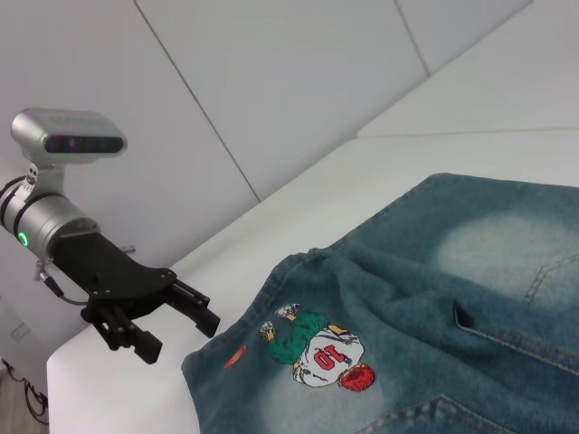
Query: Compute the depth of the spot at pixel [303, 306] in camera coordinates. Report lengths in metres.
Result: Around 0.517 m.
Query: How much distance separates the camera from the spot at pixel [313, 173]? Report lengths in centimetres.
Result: 88.3 cm.
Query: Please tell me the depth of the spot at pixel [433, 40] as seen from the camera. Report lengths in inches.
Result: The camera is 38.6 in from the spot at pixel [433, 40].
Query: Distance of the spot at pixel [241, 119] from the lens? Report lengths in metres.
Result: Maybe 0.868 m.
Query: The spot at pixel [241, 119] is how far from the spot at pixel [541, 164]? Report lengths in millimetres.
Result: Roughly 478 mm in a straight line.
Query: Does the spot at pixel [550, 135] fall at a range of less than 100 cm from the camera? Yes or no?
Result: yes
